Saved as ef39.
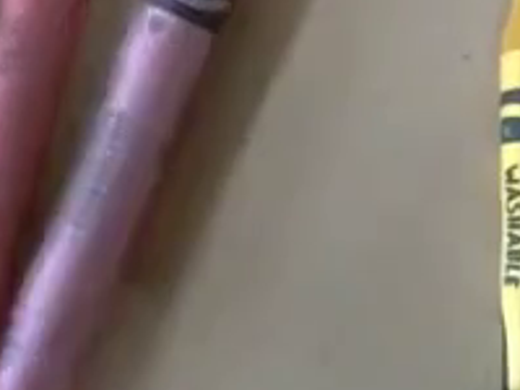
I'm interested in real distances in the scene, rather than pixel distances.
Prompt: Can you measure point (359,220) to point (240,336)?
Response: Straight-line distance, point (359,220) to point (240,336): 2.0 cm.

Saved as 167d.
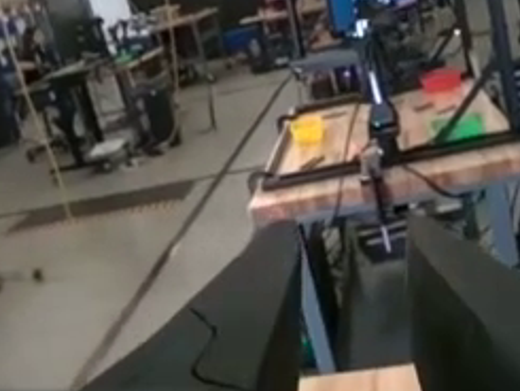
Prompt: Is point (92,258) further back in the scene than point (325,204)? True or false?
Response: True.

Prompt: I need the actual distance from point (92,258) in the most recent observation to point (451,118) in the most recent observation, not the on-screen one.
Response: The actual distance between point (92,258) in the most recent observation and point (451,118) in the most recent observation is close to 293.6 cm.

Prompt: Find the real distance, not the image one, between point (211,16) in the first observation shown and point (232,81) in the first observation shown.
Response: Measured point to point, point (211,16) in the first observation shown and point (232,81) in the first observation shown are 0.8 cm apart.

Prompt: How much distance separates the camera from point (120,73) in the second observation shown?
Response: Along the camera's viewing axis, point (120,73) in the second observation shown is 610.9 cm out.

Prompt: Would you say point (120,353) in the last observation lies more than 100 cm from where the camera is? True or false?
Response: True.

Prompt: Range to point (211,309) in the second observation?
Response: Point (211,309) in the second observation sits 7.6 cm from the camera.

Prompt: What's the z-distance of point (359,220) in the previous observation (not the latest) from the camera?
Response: Point (359,220) in the previous observation (not the latest) appears at a camera distance of 10.3 cm.

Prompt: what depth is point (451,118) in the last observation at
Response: The depth of point (451,118) in the last observation is 210.0 cm.

